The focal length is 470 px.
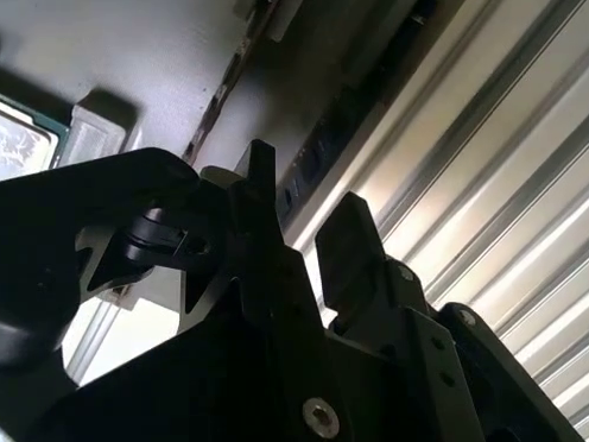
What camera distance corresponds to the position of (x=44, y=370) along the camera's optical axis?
0.067 metres

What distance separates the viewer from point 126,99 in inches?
5.99

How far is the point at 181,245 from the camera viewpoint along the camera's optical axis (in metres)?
0.102

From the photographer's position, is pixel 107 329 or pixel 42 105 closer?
pixel 42 105

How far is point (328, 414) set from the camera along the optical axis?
2.56 inches

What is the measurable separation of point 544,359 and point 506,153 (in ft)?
0.375

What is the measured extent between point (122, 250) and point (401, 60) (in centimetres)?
8.8

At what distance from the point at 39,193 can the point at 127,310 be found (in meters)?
0.135

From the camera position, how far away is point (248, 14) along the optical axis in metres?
0.139

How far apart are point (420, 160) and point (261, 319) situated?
0.381 feet

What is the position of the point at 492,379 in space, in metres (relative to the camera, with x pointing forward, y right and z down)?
(0.098, 0.041, 0.032)

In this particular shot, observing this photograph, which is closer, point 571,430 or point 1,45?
point 571,430

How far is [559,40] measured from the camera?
0.153 metres

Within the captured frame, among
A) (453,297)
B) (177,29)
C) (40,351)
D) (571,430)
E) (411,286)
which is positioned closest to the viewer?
(40,351)

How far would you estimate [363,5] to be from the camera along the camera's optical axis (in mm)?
140

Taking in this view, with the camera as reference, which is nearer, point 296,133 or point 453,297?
point 296,133

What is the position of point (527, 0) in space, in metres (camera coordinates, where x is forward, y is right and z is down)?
(0.147, 0.074, -0.070)

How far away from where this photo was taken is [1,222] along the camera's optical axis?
7.4cm

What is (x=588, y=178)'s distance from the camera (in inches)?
7.06

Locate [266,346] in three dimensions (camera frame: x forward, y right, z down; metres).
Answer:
(0.072, -0.004, 0.019)

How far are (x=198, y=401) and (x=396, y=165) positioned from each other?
5.03 inches

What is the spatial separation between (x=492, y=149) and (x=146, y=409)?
152 mm

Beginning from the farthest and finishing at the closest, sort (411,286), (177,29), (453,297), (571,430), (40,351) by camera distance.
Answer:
(453,297)
(177,29)
(411,286)
(571,430)
(40,351)
